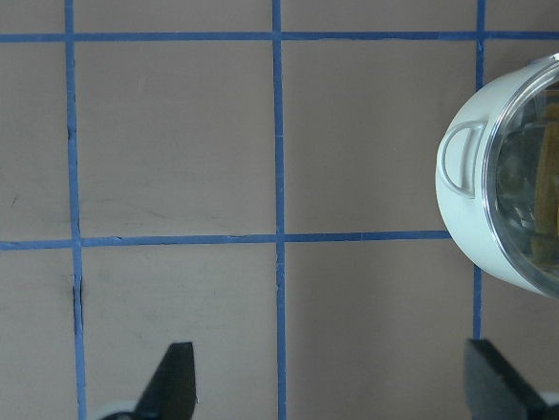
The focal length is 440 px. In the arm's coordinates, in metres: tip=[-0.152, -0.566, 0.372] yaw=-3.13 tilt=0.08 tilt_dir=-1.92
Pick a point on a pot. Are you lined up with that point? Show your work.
Pot: at (470, 220)
Where the gripper would land: (293, 230)
Error right in the image ≈ 0.171 m
Error up in the image ≈ 0.019 m
Image right, in the arm's axes = (cos(yaw), sin(yaw)) = (cos(-3.13), sin(-3.13)) = (-1.000, -0.012)
Image up, in the arm's axes = (-sin(yaw), cos(yaw)) = (0.012, -1.000)
Move = error right × image right + error up × image up = 0.171 × (-1.000, -0.012) + 0.019 × (0.012, -1.000) = (-0.171, -0.021) m
Goal = tip + move = (-0.152, -0.566) + (-0.171, -0.021) = (-0.323, -0.587) m
Distance to move = √((-0.171)² + (-0.021)²) = 0.172 m
Lined up (within 0.02 m)? 0.172 ≥ 0.02, so no
